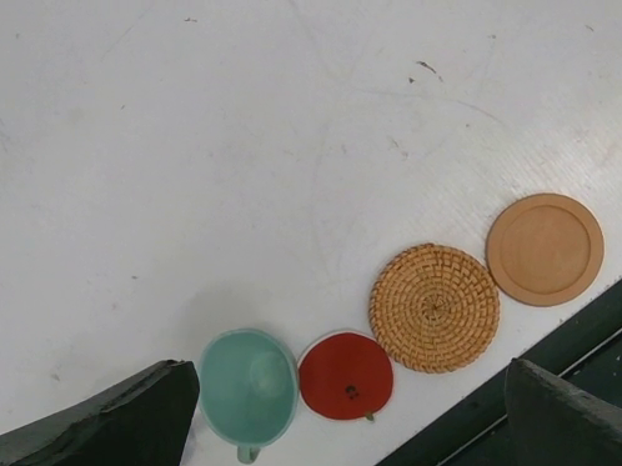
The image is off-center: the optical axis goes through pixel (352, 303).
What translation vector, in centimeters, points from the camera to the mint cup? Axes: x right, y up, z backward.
-9.2, -7.4, -48.2
